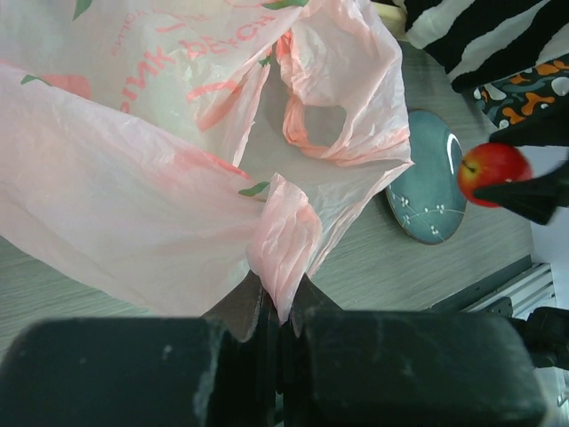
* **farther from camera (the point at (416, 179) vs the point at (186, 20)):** The point at (416, 179).
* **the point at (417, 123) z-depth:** 54.5cm.
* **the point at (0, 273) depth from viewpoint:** 28.0cm.
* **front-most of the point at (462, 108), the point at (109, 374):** The point at (109, 374).
